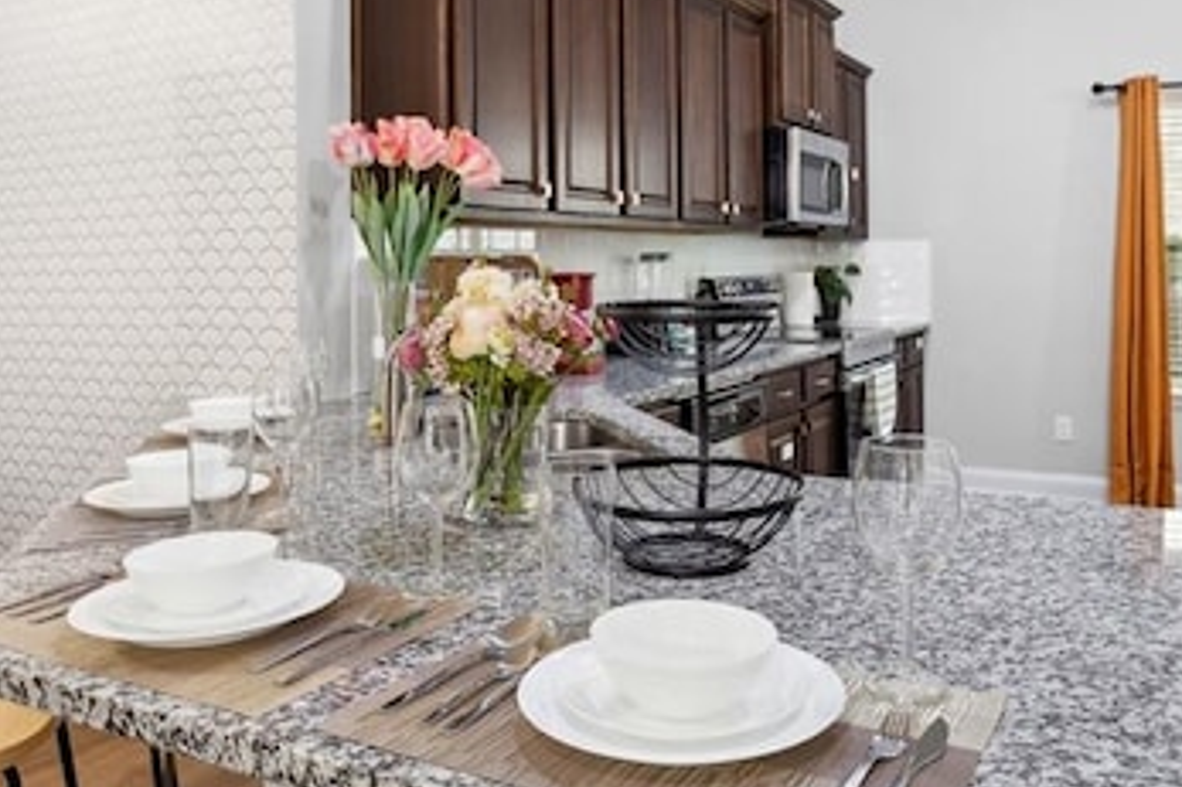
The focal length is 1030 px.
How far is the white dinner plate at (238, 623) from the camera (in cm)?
96.3
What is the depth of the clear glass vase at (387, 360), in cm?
221.7
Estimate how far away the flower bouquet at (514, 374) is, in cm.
131.8
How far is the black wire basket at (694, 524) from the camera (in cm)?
123.2
